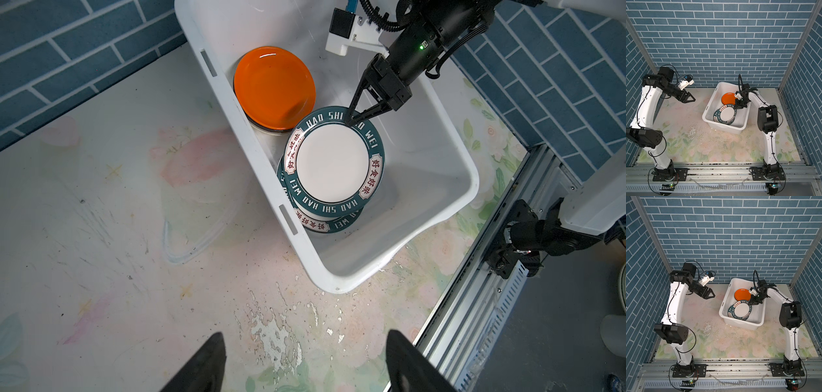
end effector to the bin at <434, 142> axial (millimeters): 327
end effector line-up move for the orange plate at <274, 88> (millimeters; use signs: + is right and up): [-52, 101]
the orange plate at <274, 88> depth (from camera) (millimeters): 422
